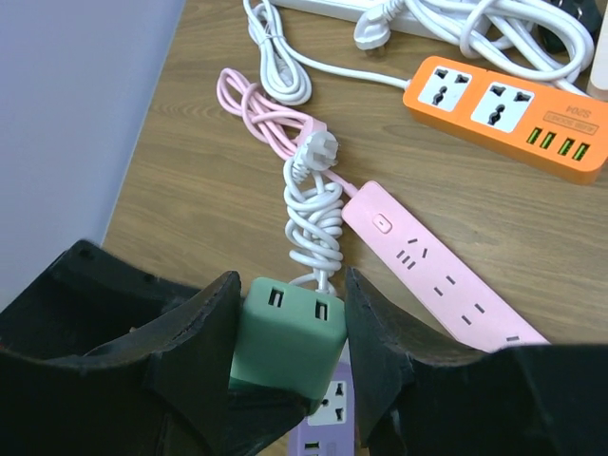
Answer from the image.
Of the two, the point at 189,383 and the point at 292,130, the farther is the point at 292,130.
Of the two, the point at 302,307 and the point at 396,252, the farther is the point at 396,252.
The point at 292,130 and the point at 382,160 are 118 millimetres apart.
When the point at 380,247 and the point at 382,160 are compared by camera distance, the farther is the point at 382,160.
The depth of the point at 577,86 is 280 millimetres.
